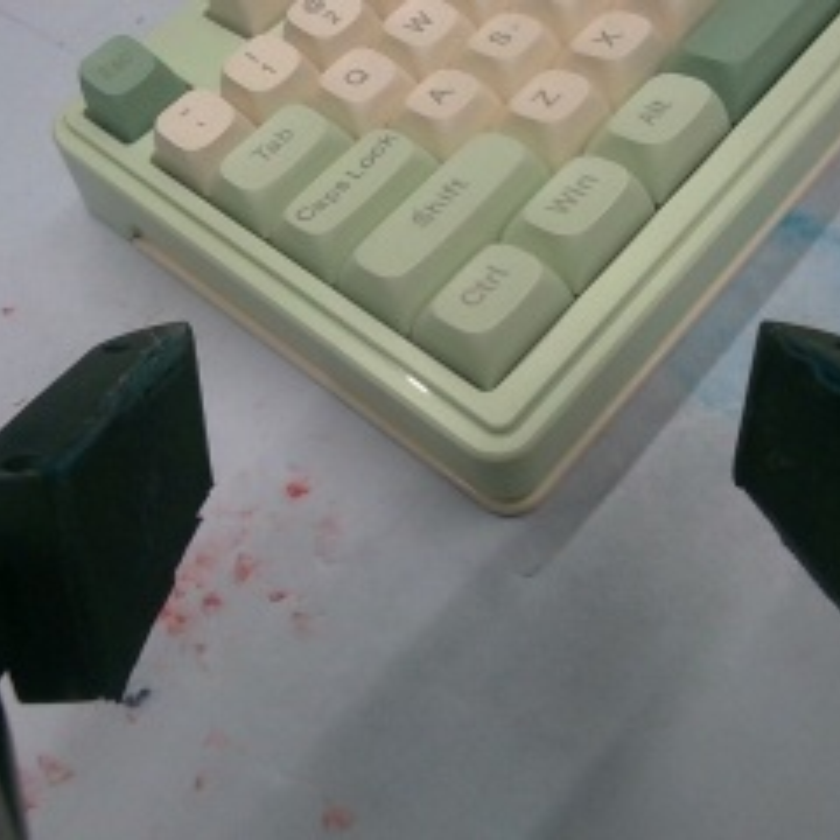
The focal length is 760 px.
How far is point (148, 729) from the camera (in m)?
0.131
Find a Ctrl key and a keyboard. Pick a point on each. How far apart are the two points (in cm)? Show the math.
Ctrl key: at (498, 306), depth ≈ 12.2 cm
Keyboard: at (463, 187), depth ≈ 13.5 cm
Offset in the image plane ≈ 2.4 cm
Depth offset = 13.5 − 12.2 = 1.3 cm
Distance = √(offset in the image plane² + depth offset²) = √(2.4² + 1.3²) = 2.7 cm
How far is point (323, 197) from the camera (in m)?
0.140
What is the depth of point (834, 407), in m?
0.086
